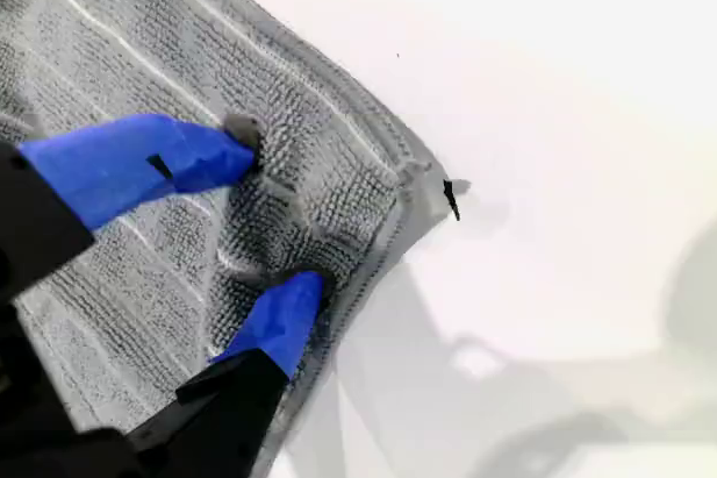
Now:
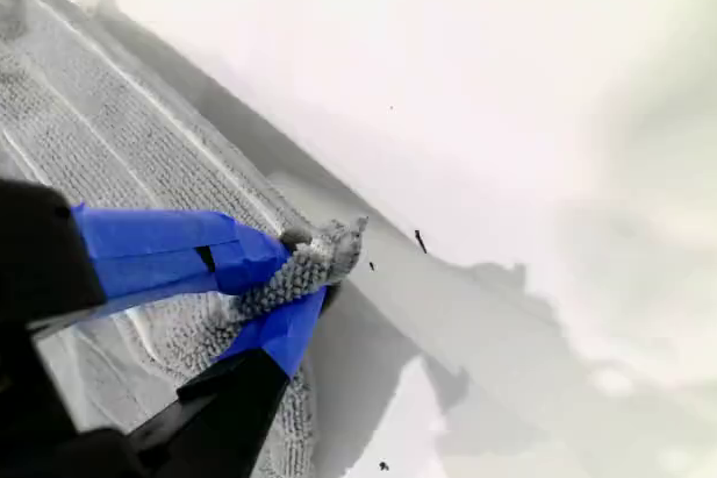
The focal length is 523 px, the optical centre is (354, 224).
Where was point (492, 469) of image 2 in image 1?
out of view
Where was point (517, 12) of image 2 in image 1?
out of view
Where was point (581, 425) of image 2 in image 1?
out of view
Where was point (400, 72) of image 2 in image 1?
out of view
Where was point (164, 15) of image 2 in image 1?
out of view
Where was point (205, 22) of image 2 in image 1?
out of view
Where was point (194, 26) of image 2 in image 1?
out of view
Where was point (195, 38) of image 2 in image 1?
out of view
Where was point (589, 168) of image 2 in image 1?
out of view
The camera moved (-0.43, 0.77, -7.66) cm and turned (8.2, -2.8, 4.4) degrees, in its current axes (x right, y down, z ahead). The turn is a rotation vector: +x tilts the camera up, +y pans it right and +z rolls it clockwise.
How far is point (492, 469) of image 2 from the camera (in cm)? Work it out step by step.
Match in image 1: out of view, so can't triangulate
Estimated depth ≈ 17.8 cm
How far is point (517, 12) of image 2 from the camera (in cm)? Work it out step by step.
Match in image 1: out of view, so can't triangulate
Estimated depth ≈ 14.5 cm
